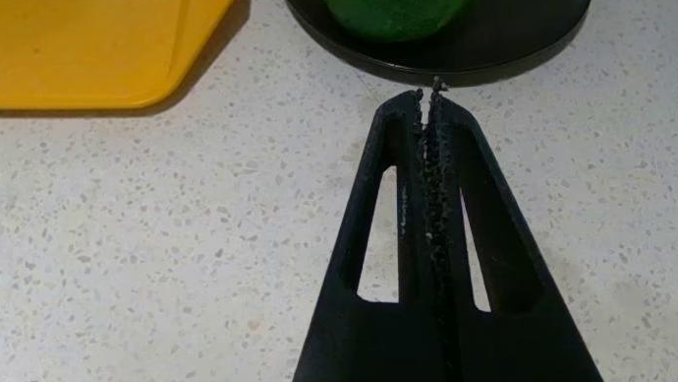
1. Need the farther of pixel (543, 16) and pixel (276, 320) from the camera. Answer in a sentence.
Pixel (543, 16) is the more distant one.
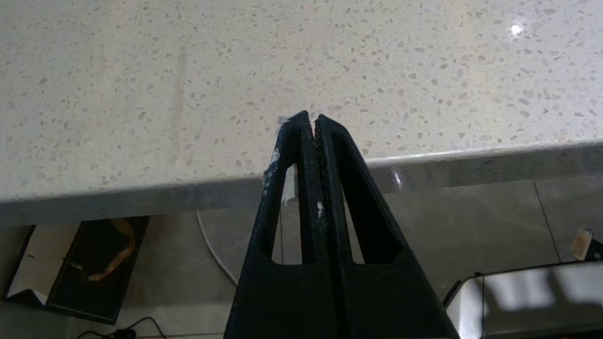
2. Need the farther of pixel (554, 338) and pixel (528, 166) from the camera. Answer in a sentence.
Pixel (554, 338) is the more distant one.
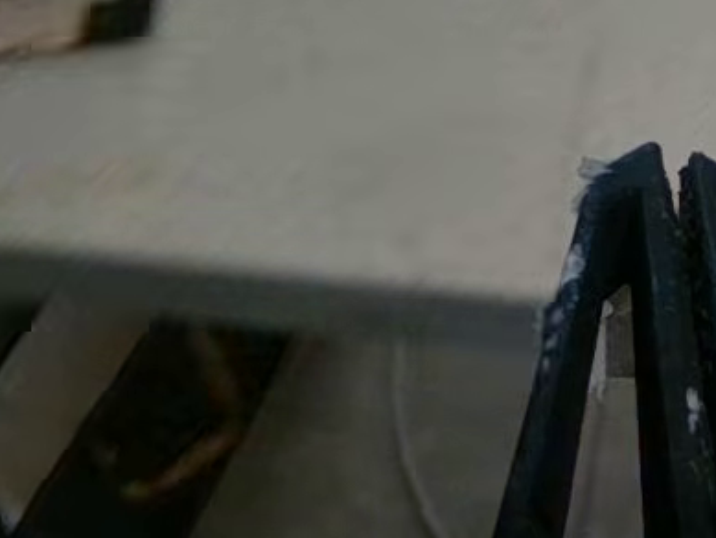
3. Need the farther of pixel (188, 120) and pixel (230, 526) from the camera. Answer in a sentence.
Pixel (230, 526) is the more distant one.
